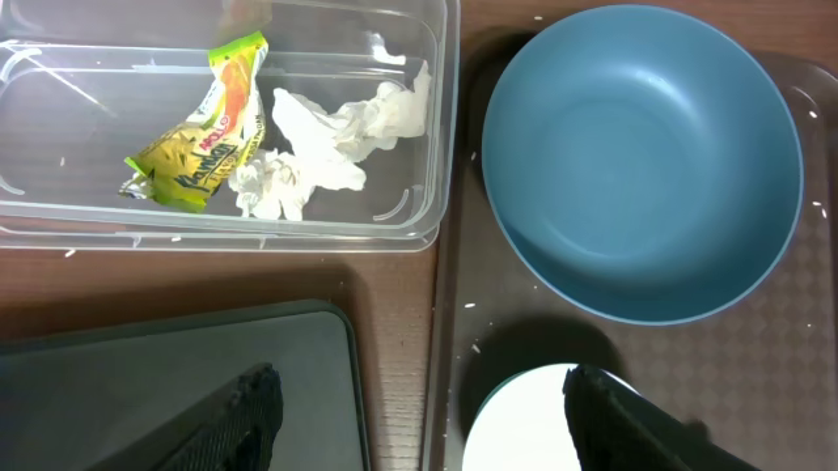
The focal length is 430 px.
Hey, is the white bowl at (x=532, y=419) within 500 millimeters of your fingertips right now? (yes/no)
yes
Hey, is the yellow-green wrapper at (x=197, y=124) within 100 millimeters of your fingertips right now? (yes/no)
no
Hey, is the black tray at (x=172, y=385) within 600 millimeters of your fingertips right now? (yes/no)
yes
